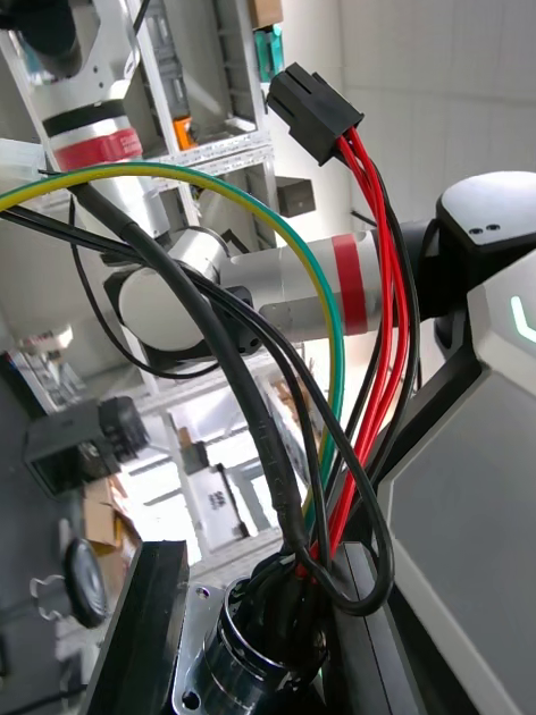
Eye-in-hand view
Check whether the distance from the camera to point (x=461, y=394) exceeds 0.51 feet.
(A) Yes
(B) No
(A)
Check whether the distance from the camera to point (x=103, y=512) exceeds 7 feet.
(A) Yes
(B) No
(A)
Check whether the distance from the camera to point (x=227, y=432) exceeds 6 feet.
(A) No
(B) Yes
(B)
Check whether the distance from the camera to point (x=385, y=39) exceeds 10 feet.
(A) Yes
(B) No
(B)
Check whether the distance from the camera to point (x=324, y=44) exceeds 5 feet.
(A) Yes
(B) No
(A)
